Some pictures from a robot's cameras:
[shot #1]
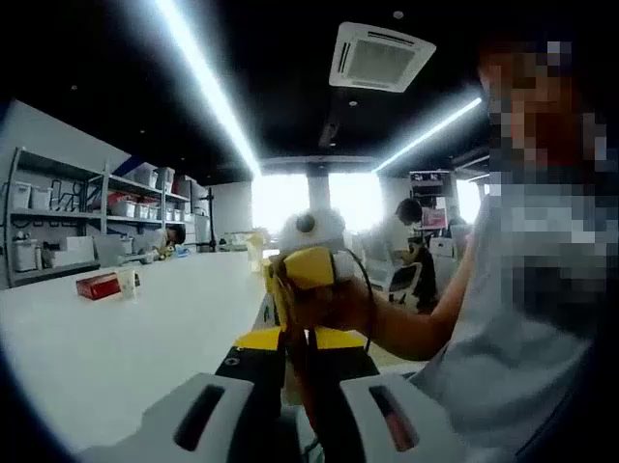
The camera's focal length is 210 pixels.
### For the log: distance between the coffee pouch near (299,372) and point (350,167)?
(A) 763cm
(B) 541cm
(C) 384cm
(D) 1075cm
B

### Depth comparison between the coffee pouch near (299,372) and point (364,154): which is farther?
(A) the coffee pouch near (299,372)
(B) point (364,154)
B

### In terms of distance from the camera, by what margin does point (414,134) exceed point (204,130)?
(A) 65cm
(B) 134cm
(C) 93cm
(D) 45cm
D

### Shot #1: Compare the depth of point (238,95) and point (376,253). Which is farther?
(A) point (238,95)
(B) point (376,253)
A

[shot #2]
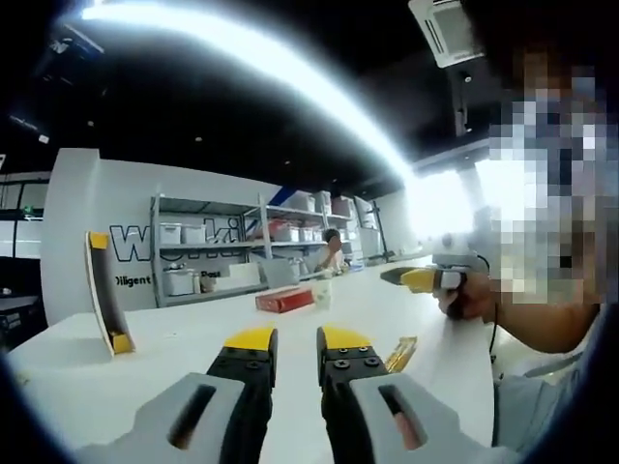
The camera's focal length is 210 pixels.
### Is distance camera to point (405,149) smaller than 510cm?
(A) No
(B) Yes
B

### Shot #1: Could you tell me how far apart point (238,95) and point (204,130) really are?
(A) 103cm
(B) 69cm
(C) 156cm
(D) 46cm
A

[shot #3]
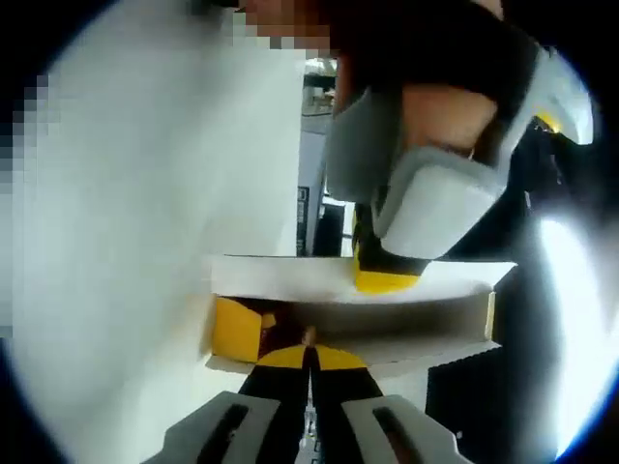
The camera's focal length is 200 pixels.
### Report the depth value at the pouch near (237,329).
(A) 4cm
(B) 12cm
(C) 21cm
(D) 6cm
B

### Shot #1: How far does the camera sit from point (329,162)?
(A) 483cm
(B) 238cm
A

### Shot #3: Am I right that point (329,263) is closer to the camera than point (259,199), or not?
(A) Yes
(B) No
A

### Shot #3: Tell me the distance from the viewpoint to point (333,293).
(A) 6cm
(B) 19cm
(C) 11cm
C

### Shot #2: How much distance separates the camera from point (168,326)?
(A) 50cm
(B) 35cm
A

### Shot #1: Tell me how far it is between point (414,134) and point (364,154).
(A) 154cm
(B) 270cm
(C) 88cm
A

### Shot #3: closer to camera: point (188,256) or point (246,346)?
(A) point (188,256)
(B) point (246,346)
A

